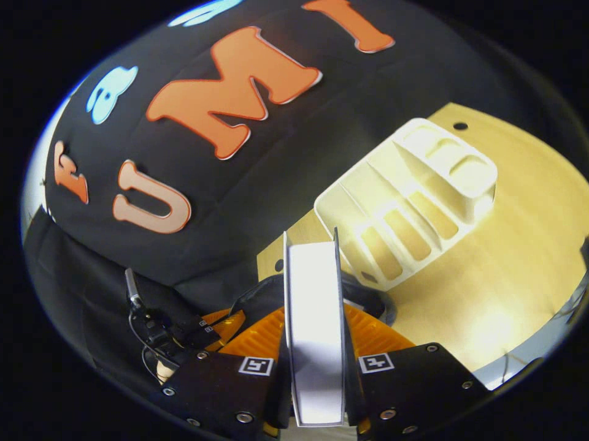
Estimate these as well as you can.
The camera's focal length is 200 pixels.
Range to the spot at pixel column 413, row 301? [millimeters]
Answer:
330
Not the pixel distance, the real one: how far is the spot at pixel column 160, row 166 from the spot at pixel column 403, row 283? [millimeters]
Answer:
697
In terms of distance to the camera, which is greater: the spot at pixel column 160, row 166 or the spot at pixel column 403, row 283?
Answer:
spot at pixel column 160, row 166
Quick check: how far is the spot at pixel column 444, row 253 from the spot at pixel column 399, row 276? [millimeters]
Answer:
120
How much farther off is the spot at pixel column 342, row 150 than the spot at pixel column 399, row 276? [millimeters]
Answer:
181
